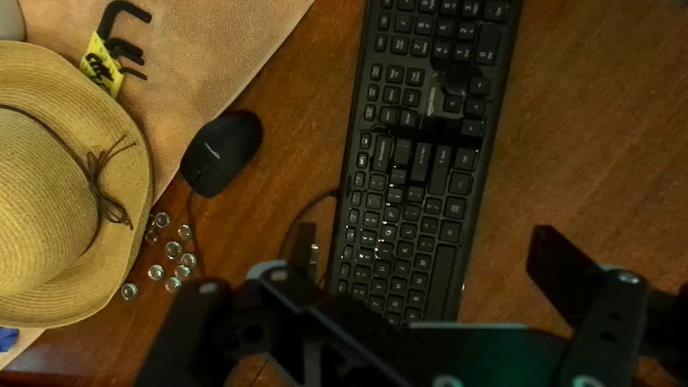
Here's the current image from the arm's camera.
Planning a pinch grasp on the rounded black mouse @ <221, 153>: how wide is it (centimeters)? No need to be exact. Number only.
6

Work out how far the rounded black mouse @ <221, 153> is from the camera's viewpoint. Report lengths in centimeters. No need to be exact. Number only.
41

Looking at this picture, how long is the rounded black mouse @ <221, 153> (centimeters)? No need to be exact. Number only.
11

